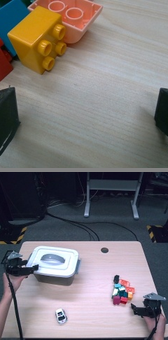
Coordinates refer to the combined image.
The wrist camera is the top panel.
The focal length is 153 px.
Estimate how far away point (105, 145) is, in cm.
9.1
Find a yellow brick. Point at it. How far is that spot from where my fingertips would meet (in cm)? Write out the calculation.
Where the fingertips would meet: at (84, 92), depth ~ 11.2 cm
Yellow brick: at (36, 40), depth ~ 8.8 cm
Ahead = object depth - fingertip depth = 8.8 - 11.2 = -2.4 cm
Right of the fingertips ~ -3.0 cm
Down from the fingertips ~ -3.2 cm
Distance = sqrt(ahead**2 + right**2 + down**2) = sqrt((-2.4)**2 + (-3.0)**2 + (-3.2)**2) = 5.0 cm
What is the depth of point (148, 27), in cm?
13.7
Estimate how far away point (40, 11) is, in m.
0.099
